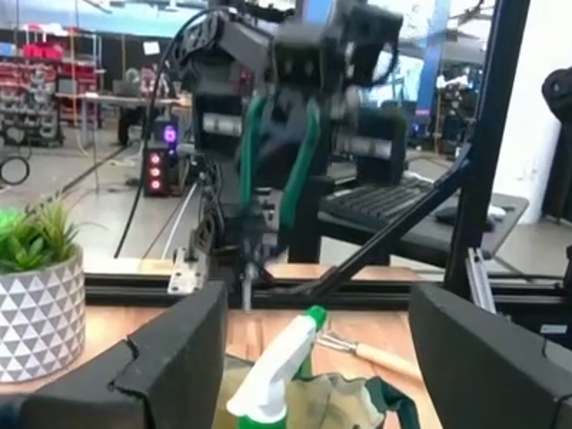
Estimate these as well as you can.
- point (435,345) vs point (86,336), which is further away
- Point (86,336)
- Estimate the distance between the camera and point (112,140). Round it.
- 536 centimeters
- Can you tell if point (472,345) is more than 20 centimeters away from the camera?
- Nope
